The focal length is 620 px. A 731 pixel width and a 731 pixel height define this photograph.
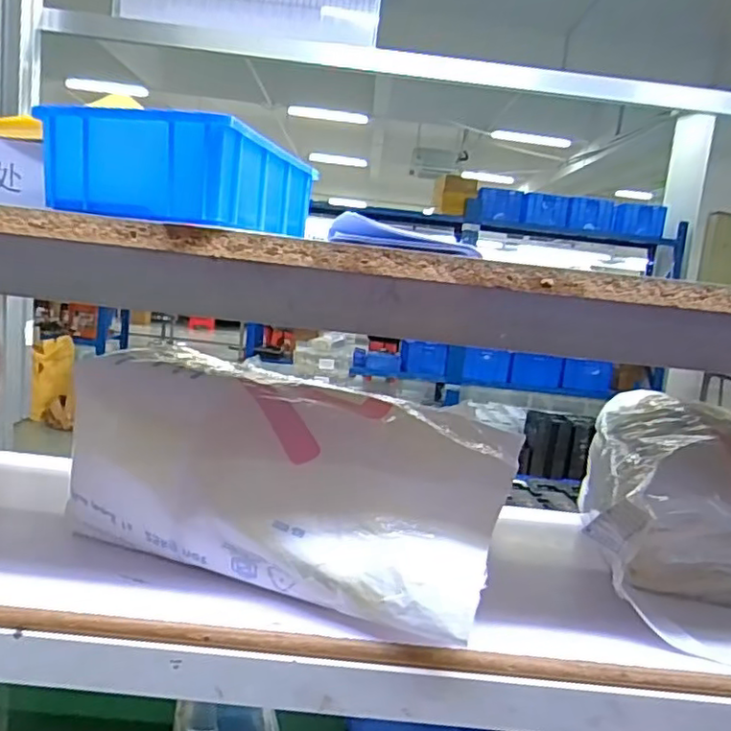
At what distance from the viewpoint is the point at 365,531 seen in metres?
0.432

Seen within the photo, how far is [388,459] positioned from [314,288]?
15.3 cm

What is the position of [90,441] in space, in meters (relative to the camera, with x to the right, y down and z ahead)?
(-0.223, 0.062, 0.500)

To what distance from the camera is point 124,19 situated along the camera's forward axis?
71.2 centimetres

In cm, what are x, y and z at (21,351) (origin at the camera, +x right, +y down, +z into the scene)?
(-41.9, -1.7, 75.0)

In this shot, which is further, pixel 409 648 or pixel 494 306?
pixel 409 648

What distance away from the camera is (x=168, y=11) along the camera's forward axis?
710 mm

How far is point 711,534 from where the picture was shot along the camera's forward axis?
493mm

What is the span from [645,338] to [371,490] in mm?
213

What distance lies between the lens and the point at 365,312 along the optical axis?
1.279 ft

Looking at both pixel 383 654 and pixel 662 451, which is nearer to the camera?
pixel 383 654

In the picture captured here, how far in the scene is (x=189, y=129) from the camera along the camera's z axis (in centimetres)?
36.4

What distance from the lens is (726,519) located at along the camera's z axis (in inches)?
18.46

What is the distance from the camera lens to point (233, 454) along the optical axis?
46.7 cm

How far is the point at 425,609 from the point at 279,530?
0.376ft

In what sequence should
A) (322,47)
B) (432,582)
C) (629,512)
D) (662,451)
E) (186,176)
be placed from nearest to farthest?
(186,176) → (432,582) → (629,512) → (662,451) → (322,47)

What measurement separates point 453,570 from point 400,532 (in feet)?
0.142

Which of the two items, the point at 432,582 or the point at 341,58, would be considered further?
the point at 341,58

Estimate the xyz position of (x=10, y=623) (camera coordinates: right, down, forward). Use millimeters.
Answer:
(-243, 176, 422)

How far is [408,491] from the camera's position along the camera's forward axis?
44.8cm

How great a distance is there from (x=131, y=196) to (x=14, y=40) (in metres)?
0.455

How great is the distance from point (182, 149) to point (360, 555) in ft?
0.940

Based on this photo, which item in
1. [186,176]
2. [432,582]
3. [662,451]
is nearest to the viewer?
[186,176]
